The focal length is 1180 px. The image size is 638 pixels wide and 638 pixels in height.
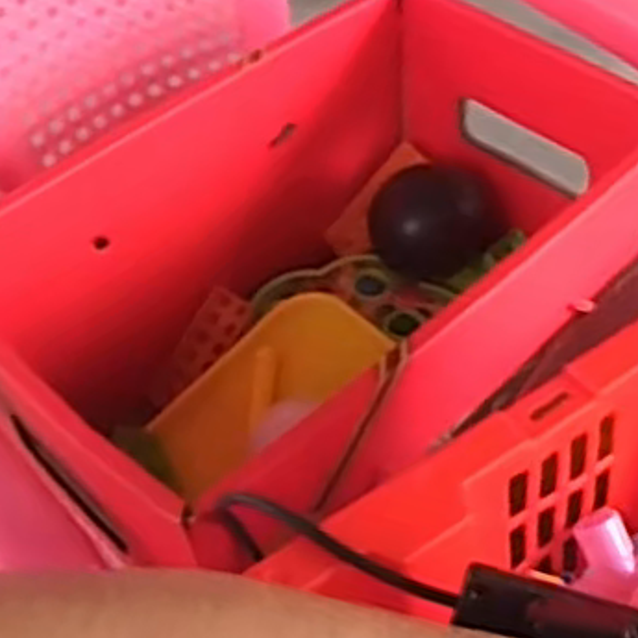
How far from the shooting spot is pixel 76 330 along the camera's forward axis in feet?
2.32

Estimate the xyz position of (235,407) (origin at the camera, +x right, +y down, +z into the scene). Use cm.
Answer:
(-5.1, 5.5, 72.6)

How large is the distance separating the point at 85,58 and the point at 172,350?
0.20 meters

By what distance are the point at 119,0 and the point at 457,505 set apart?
0.51m

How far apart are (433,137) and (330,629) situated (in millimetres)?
545

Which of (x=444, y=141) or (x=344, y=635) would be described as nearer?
(x=344, y=635)

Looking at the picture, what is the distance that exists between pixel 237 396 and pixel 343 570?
13.80 inches

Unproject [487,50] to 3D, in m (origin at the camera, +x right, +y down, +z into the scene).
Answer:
(0.106, -0.166, 0.757)

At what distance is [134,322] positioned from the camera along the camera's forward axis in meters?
0.74

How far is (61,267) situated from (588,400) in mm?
363

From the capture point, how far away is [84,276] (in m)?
0.70

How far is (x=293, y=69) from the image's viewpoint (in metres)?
0.73

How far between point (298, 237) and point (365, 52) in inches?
5.21

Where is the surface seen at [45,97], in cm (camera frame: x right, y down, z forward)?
(-17.3, -13.9, 77.6)

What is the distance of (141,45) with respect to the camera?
0.81 metres

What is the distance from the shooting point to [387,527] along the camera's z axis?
392 millimetres

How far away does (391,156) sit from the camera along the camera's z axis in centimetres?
82.9

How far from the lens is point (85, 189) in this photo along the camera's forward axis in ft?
2.21

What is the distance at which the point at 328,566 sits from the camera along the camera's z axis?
0.39 m
